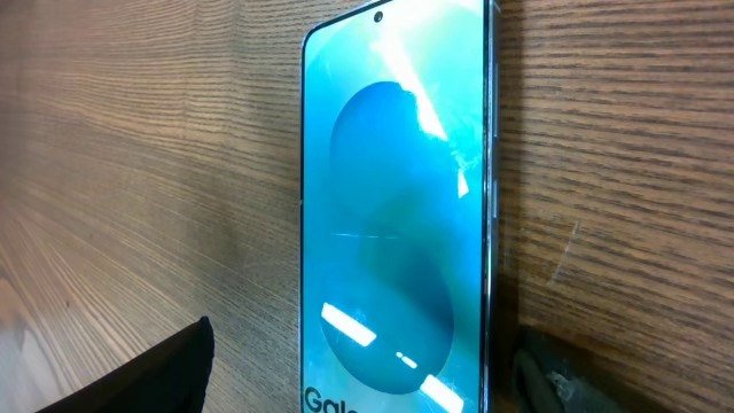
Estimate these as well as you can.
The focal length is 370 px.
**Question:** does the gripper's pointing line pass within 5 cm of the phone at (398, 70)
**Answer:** No.

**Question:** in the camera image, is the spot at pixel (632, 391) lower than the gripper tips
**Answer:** Yes.

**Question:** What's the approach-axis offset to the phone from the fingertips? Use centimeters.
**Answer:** 4.3 cm.

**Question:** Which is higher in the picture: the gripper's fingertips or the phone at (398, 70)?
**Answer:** The phone at (398, 70).

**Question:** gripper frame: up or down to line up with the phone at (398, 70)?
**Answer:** Up.

